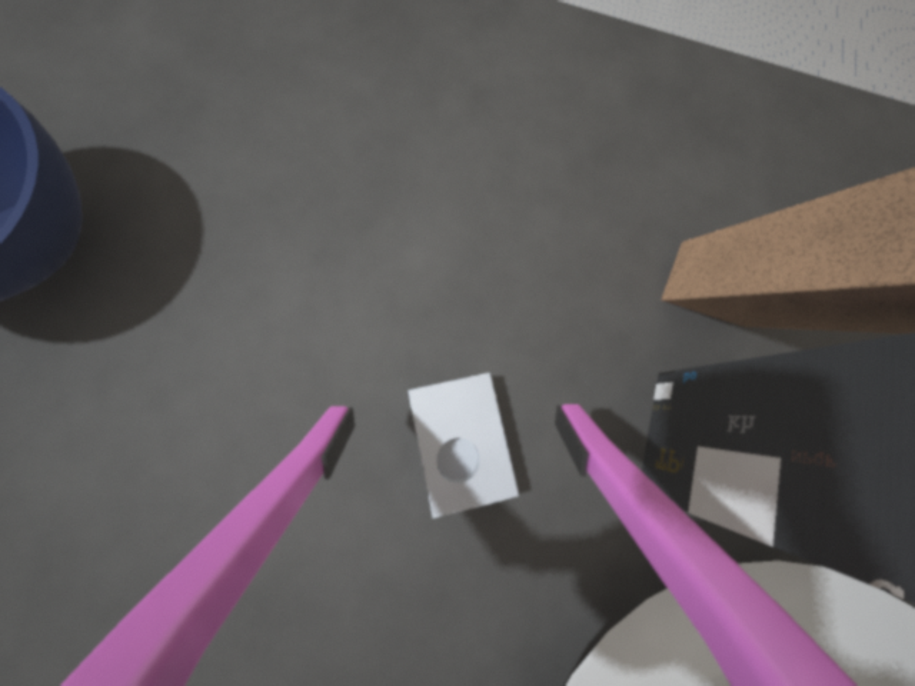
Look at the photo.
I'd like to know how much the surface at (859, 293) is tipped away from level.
73°

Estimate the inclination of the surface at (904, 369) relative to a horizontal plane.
90°

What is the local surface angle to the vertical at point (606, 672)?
70°

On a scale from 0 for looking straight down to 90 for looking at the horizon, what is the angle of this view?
12°

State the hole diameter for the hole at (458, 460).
2.1 centimeters

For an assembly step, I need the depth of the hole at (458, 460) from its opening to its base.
0.9 centimeters

